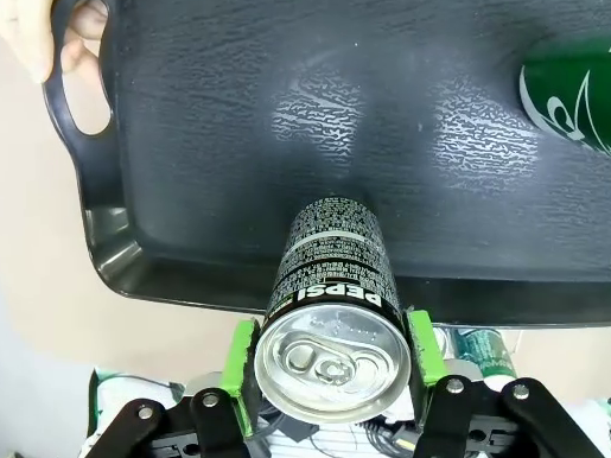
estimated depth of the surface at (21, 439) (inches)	90.7
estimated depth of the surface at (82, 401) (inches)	76.9
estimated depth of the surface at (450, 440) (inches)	3.3
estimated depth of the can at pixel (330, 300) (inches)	5.0
